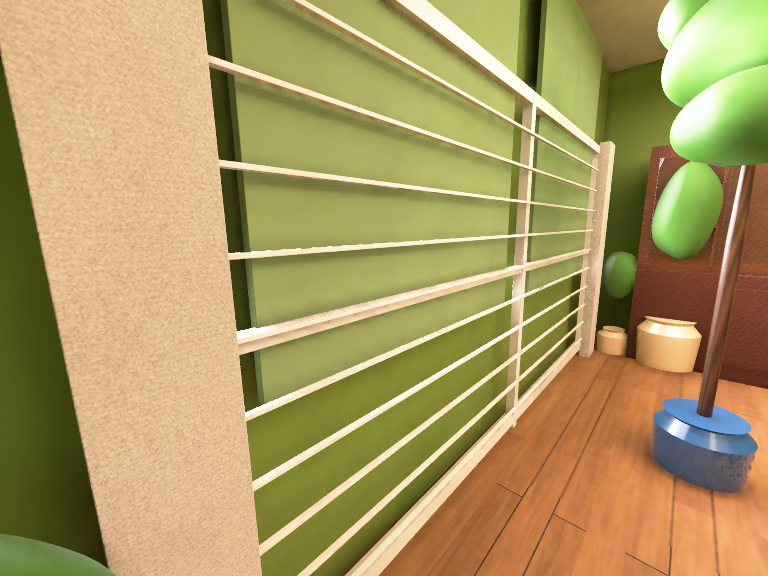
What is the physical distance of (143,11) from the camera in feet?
1.433

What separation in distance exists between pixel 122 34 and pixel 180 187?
0.641ft

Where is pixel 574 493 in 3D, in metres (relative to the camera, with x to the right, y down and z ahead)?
(0.906, 0.977, 1.532)

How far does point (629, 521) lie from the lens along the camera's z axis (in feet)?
4.538

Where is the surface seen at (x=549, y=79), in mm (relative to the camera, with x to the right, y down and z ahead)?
(939, -1183, 1829)

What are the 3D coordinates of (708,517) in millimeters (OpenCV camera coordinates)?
(1405, 994, 1396)

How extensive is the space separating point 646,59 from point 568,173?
1980 millimetres

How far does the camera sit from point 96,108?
414 mm

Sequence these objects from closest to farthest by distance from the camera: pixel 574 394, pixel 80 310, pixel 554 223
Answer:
1. pixel 80 310
2. pixel 554 223
3. pixel 574 394

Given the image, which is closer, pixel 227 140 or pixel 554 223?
pixel 227 140

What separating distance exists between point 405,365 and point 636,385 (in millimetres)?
2307

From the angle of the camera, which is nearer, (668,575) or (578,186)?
(668,575)

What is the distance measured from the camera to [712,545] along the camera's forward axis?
1274 mm

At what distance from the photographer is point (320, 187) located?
0.797m

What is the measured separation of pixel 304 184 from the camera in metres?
0.763

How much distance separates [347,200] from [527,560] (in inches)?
58.02

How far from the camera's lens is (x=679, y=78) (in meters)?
1.419

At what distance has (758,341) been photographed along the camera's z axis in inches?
96.24

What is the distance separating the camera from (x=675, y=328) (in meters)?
2.712

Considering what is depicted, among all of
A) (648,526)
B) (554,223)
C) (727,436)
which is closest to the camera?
(648,526)

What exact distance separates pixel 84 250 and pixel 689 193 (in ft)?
11.615

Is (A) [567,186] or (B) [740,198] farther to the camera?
(A) [567,186]

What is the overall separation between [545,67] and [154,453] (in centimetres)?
230.1
